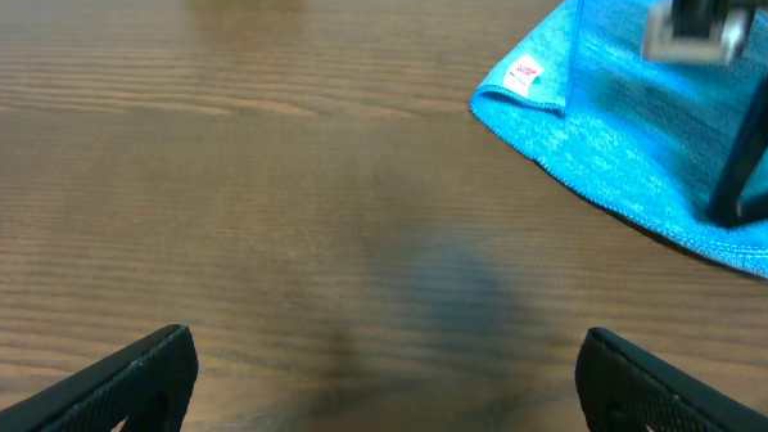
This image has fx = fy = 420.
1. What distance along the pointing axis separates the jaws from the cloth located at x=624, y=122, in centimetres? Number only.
21.9
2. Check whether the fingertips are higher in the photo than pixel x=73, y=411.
yes
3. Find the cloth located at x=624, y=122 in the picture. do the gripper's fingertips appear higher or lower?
lower
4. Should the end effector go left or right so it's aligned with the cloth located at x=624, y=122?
right
